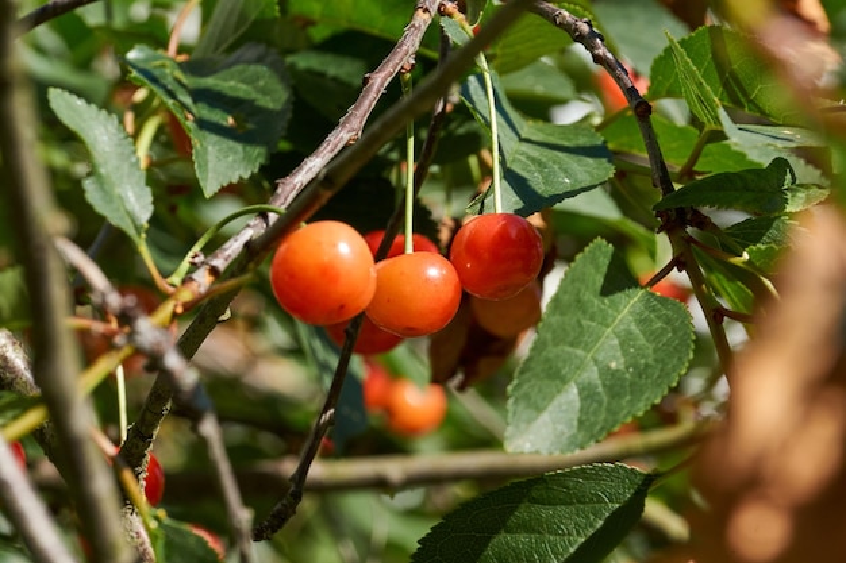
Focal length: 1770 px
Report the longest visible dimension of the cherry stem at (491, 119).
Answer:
The object referred to as the cherry stem at (491, 119) is roughly 3.5cm long.
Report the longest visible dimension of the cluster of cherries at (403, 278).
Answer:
The object referred to as the cluster of cherries at (403, 278) is roughly 4.5cm long.
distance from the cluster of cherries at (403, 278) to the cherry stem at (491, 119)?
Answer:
The cluster of cherries at (403, 278) and the cherry stem at (491, 119) sit about 4.2cm from each other.
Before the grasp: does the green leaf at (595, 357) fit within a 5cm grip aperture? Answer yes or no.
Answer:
yes
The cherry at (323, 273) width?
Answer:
The span of the cherry at (323, 273) from edge to edge is 1.6cm.
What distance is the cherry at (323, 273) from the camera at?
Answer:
The distance from the camera to the cherry at (323, 273) is 27.9cm.
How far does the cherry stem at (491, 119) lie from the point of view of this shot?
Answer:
In camera coordinates, the cherry stem at (491, 119) has a depth of 32.1cm.
